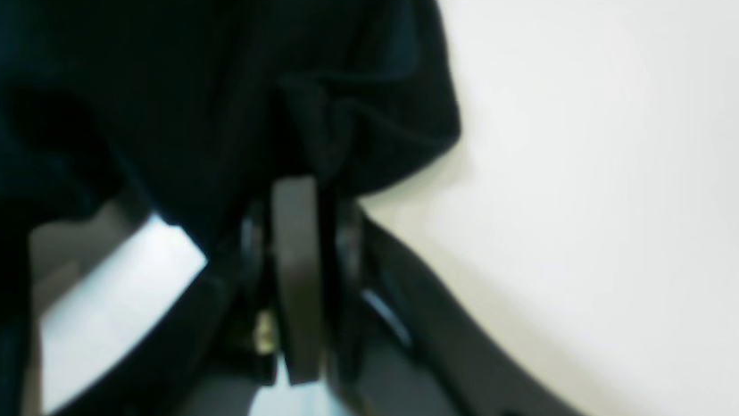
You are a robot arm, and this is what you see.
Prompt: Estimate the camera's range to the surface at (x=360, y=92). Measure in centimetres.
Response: 12 cm

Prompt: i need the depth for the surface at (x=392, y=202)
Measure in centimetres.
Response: 13 cm

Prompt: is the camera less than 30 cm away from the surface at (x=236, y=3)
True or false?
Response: true

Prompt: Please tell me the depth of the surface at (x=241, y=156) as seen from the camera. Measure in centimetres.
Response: 12 cm

